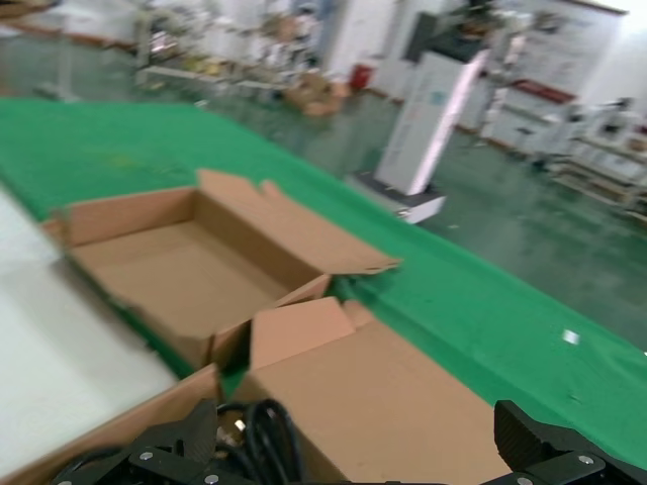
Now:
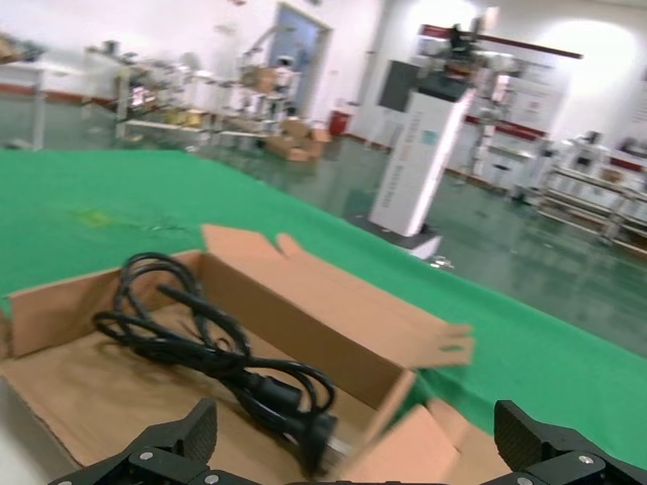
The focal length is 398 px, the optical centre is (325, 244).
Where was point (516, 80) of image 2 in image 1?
[549, 37]
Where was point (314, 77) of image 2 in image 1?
[338, 26]
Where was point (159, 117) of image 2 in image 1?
[179, 64]
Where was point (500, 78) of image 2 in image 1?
[514, 40]
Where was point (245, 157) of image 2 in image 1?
[262, 109]
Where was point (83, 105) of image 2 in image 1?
[105, 49]
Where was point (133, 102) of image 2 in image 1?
[154, 48]
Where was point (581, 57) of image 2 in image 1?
[625, 13]
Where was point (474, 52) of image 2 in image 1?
[490, 11]
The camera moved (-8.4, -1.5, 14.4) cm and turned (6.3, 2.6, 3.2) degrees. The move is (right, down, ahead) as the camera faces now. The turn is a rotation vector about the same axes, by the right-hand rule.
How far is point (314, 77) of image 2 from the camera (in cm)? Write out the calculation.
Match in image 1: (338, 26)
Lens distortion: small
With the camera's turn undone = (338, 26) rotated by (-6.3, -2.6, -3.2) degrees = (309, 80)
Disparity in x = 309 - 314 = -5 px, too small to triangulate
Estimated depth ≈ 603.3 cm
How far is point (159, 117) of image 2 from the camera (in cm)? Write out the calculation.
Match in image 1: (179, 64)
Lens distortion: small
With the camera's turn undone = (179, 64) rotated by (-6.3, -2.6, -3.2) degrees = (156, 120)
Disparity in x = 156 - 159 = -3 px, too small to triangulate
Estimated depth ≈ 450.5 cm
